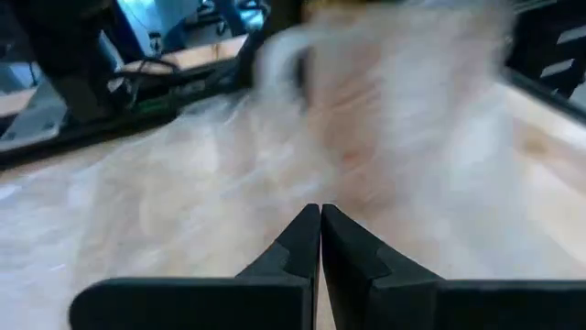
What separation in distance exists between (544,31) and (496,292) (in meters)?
0.438

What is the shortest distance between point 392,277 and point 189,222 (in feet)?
0.573

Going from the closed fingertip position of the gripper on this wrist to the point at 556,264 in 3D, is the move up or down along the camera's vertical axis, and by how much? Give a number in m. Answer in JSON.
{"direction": "down", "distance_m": 0.031}

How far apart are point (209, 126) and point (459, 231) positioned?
0.702 feet

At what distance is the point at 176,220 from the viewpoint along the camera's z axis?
0.207m

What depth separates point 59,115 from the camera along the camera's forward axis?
10.60 inches

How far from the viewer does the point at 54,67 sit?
22.7 cm

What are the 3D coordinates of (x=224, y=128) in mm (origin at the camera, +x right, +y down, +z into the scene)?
(-64, -36, 268)

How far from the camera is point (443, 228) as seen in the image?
171 mm

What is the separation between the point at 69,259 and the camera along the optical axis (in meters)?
0.191

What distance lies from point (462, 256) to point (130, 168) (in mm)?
248

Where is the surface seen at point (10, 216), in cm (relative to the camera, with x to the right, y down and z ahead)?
(-21.3, 3.6, 22.0)

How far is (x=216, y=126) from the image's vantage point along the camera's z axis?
270 mm

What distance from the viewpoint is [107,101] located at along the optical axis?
25.6 centimetres

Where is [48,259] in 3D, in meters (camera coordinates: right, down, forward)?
(-0.161, 0.060, 0.191)

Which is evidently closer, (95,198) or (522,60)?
(95,198)

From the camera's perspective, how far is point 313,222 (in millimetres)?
88

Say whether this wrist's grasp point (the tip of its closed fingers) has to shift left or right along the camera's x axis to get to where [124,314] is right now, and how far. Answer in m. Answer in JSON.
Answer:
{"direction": "left", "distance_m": 0.030}

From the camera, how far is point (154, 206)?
0.215 m

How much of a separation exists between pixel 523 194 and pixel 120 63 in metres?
0.337

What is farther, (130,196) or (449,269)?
(130,196)

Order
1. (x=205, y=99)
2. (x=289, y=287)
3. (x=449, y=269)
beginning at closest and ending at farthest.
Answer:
(x=289, y=287)
(x=449, y=269)
(x=205, y=99)

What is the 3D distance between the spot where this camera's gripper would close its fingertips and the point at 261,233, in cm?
9.5

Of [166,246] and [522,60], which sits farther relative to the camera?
[522,60]

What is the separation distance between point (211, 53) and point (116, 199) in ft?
0.806

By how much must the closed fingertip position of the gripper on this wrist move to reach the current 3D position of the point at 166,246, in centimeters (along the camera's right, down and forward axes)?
(-9.4, 3.1, 8.3)

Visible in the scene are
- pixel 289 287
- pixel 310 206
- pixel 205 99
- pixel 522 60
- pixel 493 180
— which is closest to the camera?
pixel 289 287
